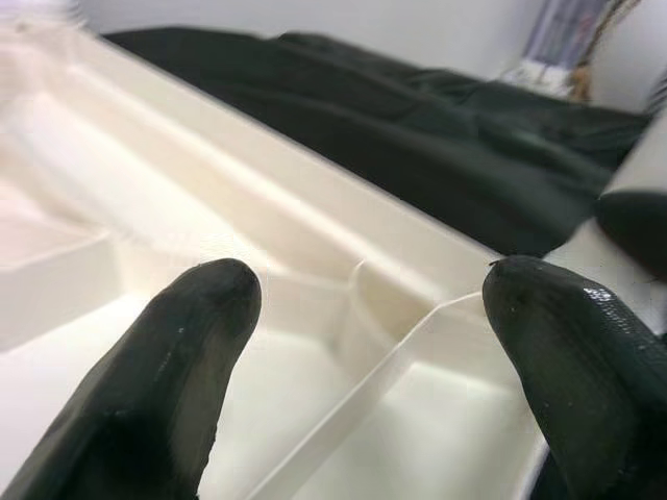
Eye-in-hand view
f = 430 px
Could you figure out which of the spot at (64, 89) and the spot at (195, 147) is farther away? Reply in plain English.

I'd go with the spot at (64, 89).

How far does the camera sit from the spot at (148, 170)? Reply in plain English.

Approximately 10.4 inches.

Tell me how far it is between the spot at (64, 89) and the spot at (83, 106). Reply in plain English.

My estimate is 1.2 inches.

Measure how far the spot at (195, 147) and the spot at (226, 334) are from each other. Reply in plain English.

Approximately 8.3 inches.

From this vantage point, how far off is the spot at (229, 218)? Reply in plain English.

Depth: 9.2 inches.

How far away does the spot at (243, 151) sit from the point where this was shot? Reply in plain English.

The depth is 9.9 inches.

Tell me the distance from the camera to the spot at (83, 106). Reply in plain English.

The camera is 11.9 inches from the spot at (83, 106).

